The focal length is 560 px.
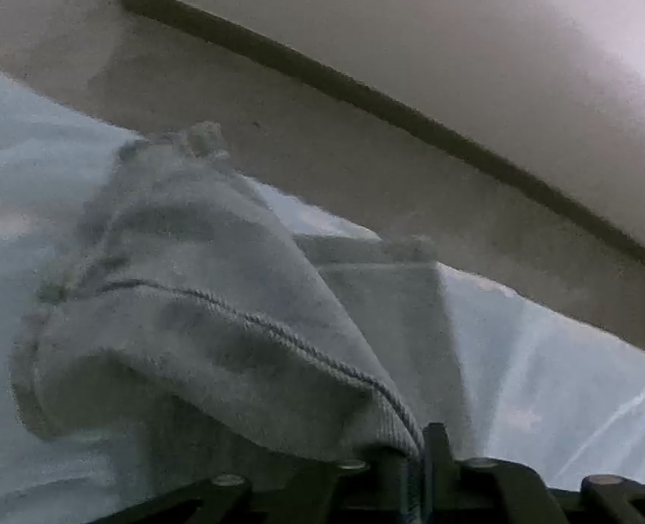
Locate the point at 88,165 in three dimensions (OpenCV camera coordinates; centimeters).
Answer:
(-14.3, -5.9, 31.7)

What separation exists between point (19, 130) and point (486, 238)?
978 mm

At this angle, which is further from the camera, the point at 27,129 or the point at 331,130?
the point at 331,130

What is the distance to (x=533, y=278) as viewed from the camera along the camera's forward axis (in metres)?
1.167

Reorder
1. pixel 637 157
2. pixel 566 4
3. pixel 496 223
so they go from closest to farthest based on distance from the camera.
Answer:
pixel 566 4, pixel 637 157, pixel 496 223

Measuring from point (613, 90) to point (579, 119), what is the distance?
113 millimetres

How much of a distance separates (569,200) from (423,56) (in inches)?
20.71

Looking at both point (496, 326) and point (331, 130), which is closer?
point (496, 326)

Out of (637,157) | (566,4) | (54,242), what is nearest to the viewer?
(54,242)

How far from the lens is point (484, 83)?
85.9cm

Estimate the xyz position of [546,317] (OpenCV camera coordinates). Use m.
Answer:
(0.185, 0.045, 0.438)

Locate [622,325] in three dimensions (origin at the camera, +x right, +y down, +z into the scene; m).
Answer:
(0.759, 0.154, 1.277)

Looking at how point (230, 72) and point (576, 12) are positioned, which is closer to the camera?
point (576, 12)

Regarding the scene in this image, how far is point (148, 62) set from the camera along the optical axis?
2.930 ft

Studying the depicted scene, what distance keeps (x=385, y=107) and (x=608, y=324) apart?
0.774 metres

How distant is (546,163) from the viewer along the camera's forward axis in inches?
40.94

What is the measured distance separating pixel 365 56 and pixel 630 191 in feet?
1.954

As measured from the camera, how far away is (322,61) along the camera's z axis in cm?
93.5

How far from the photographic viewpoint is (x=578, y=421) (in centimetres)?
44.2

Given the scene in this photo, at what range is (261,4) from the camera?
828 millimetres

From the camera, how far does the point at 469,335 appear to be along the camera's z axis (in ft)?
1.317

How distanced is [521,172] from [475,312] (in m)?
0.786

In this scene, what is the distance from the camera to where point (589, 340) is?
0.464m
